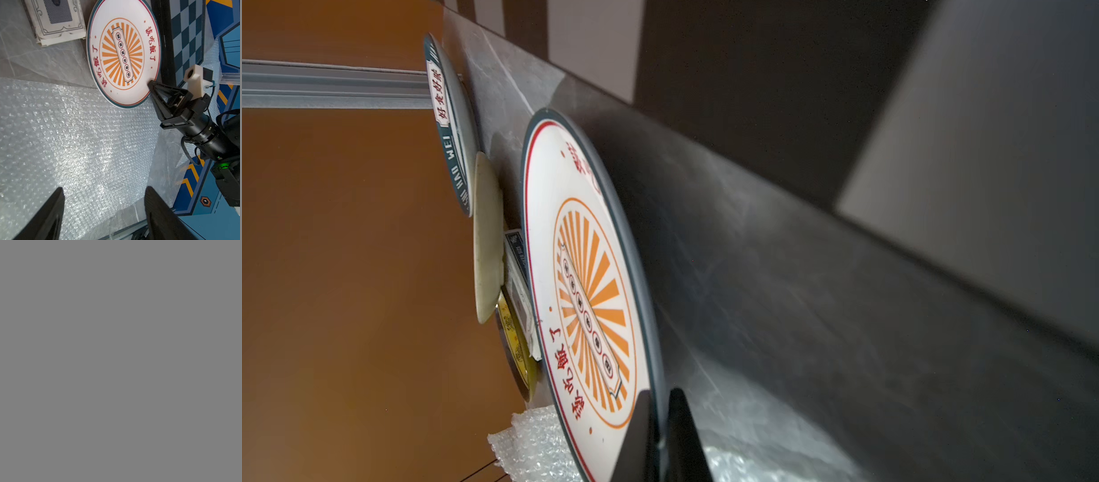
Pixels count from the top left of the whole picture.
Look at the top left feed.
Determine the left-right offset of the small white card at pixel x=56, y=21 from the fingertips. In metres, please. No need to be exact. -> Around 0.06 metres to the left.
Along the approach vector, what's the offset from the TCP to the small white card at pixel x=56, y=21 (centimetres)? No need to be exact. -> 12 centimetres more.
